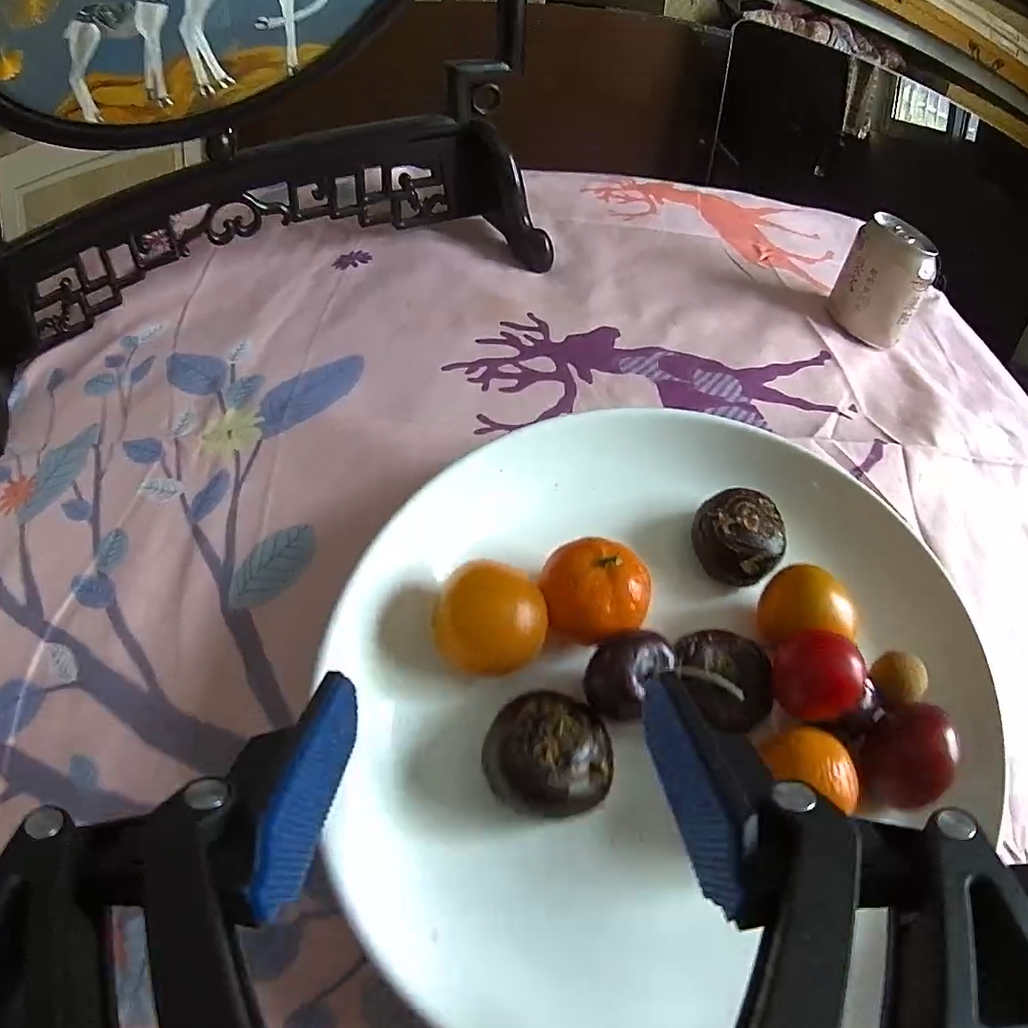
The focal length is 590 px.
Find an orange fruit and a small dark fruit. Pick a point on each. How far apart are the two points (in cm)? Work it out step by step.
Orange fruit: at (489, 610), depth ≈ 17.5 cm
Small dark fruit: at (547, 753), depth ≈ 15.6 cm
Offset across the image ≈ 4.2 cm
Depth offset = 17.5 - 15.6 = 1.9 cm
Distance = sqrt(offset across the image^2 + depth offset^2) = sqrt(4.2^2 + 1.9^2) = 4.6 cm
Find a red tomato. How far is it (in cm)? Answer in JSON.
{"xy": [819, 667], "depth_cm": 15.9}
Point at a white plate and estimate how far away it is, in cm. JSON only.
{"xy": [569, 952], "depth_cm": 14.3}
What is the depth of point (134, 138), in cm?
22.8
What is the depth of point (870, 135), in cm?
166.1
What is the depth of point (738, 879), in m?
0.06
